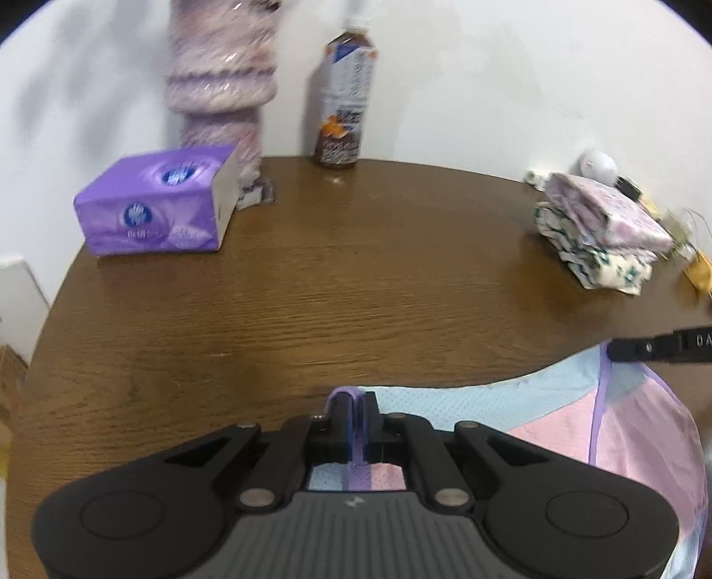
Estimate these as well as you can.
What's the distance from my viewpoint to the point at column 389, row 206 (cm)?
35.7 cm.
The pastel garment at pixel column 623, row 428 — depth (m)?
0.202 m.
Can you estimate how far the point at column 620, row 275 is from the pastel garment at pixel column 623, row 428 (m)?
0.214 m.
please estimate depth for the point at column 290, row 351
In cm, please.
21.3 cm.
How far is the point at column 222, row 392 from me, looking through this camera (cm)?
18.6 cm.
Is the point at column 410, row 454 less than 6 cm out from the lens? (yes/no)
No.
